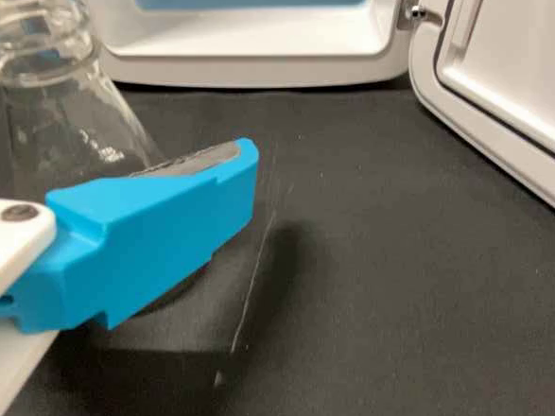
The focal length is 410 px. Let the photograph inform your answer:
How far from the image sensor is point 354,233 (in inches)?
8.70

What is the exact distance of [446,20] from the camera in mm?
251

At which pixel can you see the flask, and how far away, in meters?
(55, 98), 0.126 meters

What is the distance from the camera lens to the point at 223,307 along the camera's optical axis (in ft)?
0.623

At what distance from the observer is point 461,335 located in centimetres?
18.0

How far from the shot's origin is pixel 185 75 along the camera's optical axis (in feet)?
1.040

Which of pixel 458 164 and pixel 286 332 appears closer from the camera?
pixel 286 332

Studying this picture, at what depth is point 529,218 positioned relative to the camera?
8.93 inches

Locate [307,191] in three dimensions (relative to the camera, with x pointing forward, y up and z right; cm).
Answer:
(24.4, 1.0, 1.8)

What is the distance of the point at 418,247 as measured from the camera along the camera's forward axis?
0.214 meters

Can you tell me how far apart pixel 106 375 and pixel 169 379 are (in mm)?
26

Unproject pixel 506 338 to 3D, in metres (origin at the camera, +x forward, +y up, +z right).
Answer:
(0.179, -0.055, 0.096)

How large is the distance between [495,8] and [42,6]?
22.0 cm

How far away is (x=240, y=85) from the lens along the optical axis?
0.322m

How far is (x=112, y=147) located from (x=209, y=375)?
0.319ft

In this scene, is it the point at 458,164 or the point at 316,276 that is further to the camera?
the point at 458,164

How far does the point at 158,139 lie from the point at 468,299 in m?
0.212

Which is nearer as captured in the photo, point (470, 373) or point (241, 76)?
point (470, 373)
